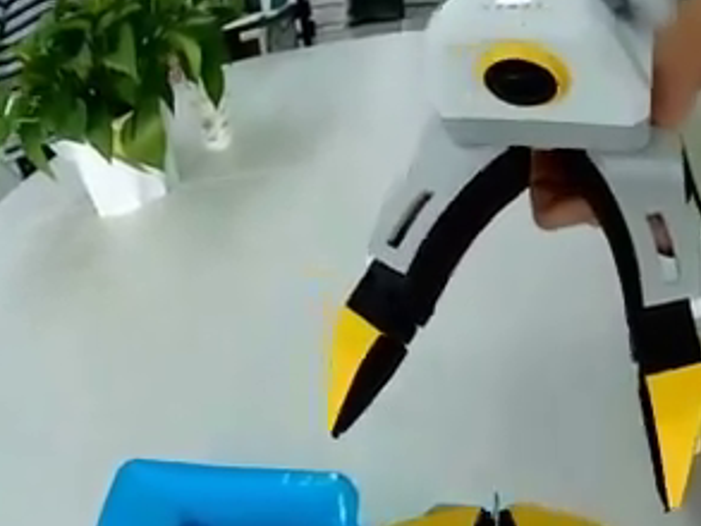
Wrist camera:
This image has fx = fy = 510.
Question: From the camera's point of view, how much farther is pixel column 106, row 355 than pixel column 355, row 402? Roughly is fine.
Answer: approx. 194 mm

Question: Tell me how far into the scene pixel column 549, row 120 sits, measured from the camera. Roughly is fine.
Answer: approx. 153 mm

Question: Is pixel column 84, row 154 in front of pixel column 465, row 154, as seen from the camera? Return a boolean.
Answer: false

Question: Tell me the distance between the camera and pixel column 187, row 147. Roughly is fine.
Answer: approx. 839 mm

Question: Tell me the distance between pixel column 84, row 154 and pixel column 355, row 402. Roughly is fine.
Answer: approx. 567 mm

